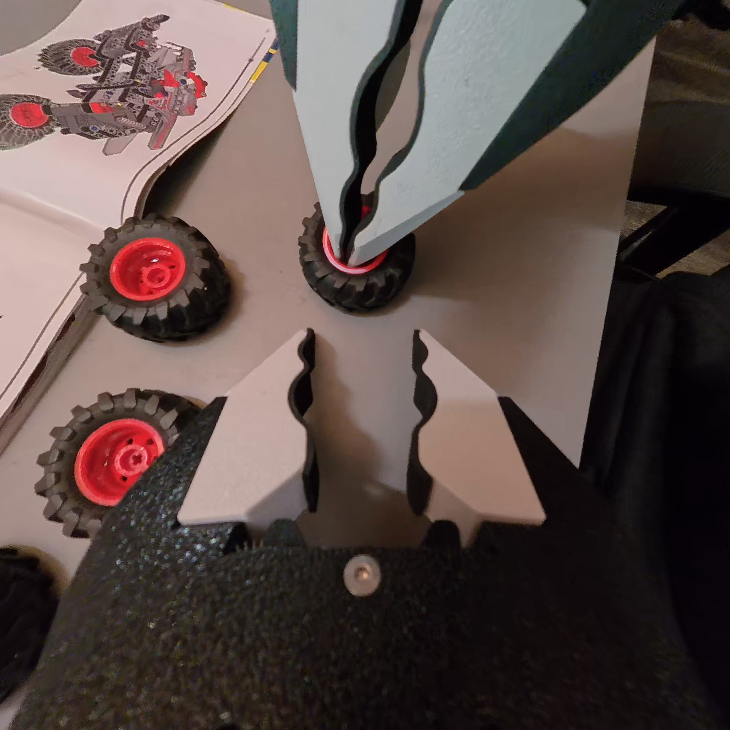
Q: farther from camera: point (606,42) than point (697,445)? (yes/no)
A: No
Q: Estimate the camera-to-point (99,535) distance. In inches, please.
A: 2.4 inches
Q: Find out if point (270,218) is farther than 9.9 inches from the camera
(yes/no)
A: No
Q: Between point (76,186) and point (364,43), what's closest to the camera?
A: Point (364,43)
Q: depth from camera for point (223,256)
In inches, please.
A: 6.4 inches
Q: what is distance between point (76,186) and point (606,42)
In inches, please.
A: 8.3 inches
